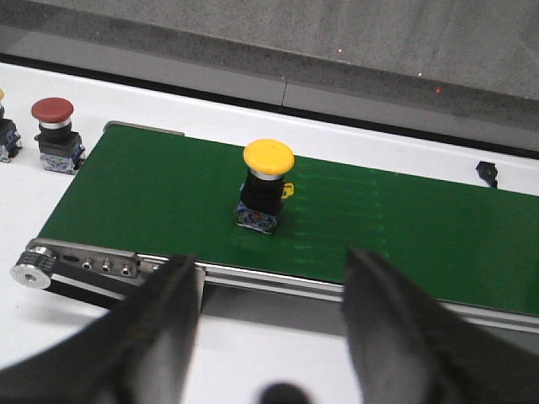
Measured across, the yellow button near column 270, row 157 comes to 37 mm.
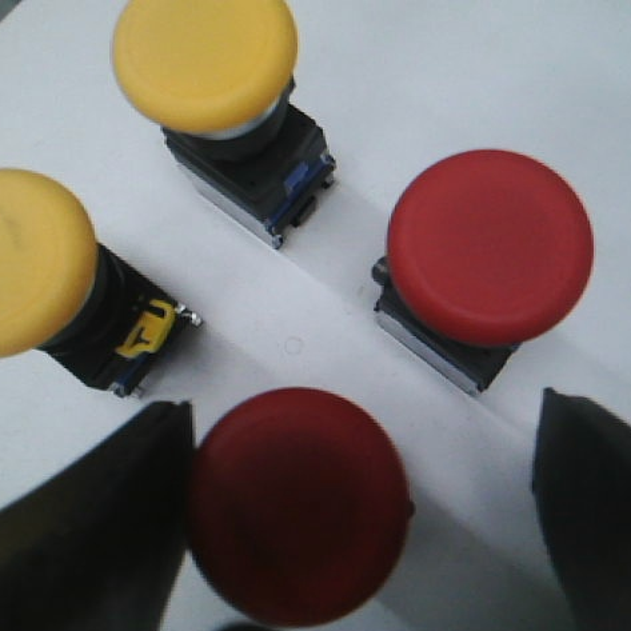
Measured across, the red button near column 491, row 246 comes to 38 mm.
